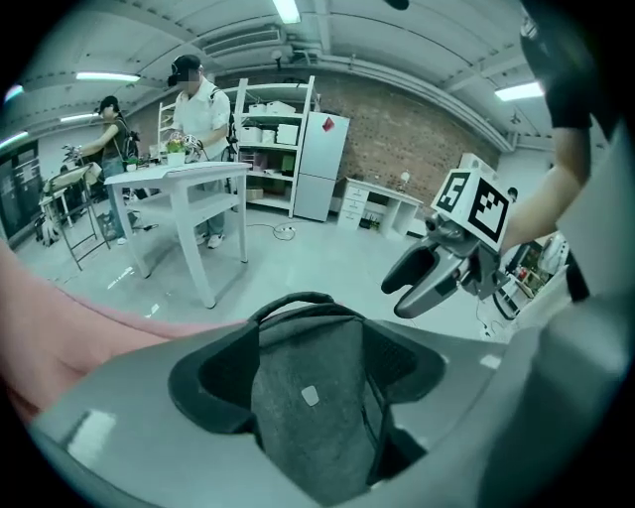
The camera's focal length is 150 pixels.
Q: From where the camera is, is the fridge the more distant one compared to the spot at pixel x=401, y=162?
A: No
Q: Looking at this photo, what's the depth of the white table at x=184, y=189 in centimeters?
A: 45 cm
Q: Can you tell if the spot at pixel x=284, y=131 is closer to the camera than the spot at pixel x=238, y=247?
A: No
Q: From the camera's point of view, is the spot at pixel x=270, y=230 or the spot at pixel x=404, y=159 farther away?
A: The spot at pixel x=404, y=159
